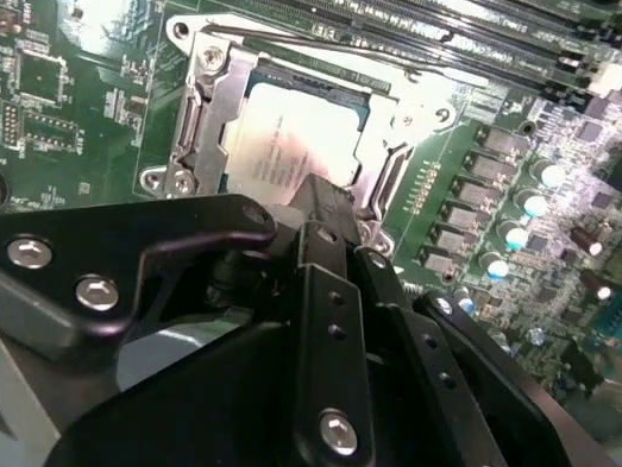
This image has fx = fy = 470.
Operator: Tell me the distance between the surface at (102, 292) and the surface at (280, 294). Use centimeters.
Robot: 5 cm
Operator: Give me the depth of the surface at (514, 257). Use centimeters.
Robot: 20 cm
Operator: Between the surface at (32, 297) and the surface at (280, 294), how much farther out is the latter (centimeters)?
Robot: 4 cm
